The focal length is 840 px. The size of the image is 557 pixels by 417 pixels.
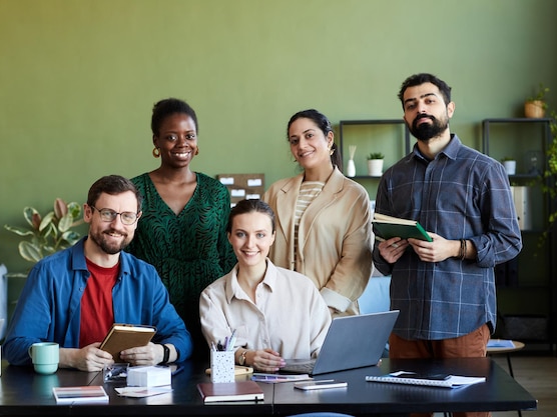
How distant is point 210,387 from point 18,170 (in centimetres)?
506

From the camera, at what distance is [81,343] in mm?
2641

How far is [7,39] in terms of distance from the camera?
22.3ft

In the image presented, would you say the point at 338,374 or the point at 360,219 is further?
the point at 360,219

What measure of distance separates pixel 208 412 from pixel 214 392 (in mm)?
95

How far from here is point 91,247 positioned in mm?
2678

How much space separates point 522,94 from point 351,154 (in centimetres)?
147

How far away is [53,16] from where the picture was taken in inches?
267

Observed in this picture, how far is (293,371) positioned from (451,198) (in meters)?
0.88

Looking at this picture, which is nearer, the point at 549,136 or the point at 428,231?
the point at 428,231

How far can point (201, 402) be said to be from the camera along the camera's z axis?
206 centimetres

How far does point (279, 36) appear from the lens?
6.77m

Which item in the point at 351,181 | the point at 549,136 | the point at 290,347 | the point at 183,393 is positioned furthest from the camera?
the point at 549,136

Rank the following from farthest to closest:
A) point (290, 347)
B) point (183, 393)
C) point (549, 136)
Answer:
point (549, 136) → point (290, 347) → point (183, 393)

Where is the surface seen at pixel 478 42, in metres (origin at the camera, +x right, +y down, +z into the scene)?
(1.60, -1.33, 6.76)

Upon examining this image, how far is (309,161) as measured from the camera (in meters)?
3.15

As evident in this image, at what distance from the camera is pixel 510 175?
655 centimetres

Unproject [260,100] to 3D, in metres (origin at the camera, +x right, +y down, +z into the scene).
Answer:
(-0.14, -0.87, 6.76)

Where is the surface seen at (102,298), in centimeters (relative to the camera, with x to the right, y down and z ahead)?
(-56, 29, 267)

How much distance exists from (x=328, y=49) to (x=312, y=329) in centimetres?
440

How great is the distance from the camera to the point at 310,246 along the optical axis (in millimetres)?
3104

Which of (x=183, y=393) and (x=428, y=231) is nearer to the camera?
(x=183, y=393)

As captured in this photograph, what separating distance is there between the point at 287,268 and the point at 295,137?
493 millimetres
